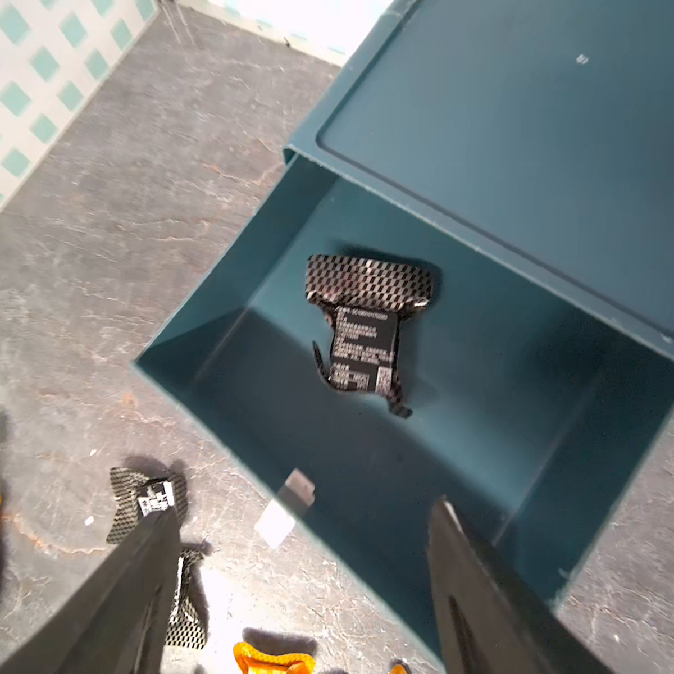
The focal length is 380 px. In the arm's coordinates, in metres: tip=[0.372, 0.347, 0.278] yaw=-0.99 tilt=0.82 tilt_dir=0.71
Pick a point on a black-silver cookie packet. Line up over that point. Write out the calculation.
Black-silver cookie packet: pixel (367, 296)
Where the gripper would land: (337, 492)
Gap right in the image ≈ 0.025 m
Gap up in the image ≈ 0.102 m
Image right, in the arm's axes = (cos(yaw), sin(yaw)) = (cos(-0.99), sin(-0.99)) = (0.549, -0.836)
Image up, in the arm's axes = (-sin(yaw), cos(yaw)) = (0.836, 0.549)
Move = gap right × image right + gap up × image up = 0.025 × (0.549, -0.836) + 0.102 × (0.836, 0.549) = (0.099, 0.035) m
Target = tip + move = (0.372, 0.347) + (0.099, 0.035) = (0.471, 0.382) m
Length of the move = √(0.099² + 0.035²) = 0.105 m
Already lined up (within 0.02 m)? 0.105 ≥ 0.02, so no
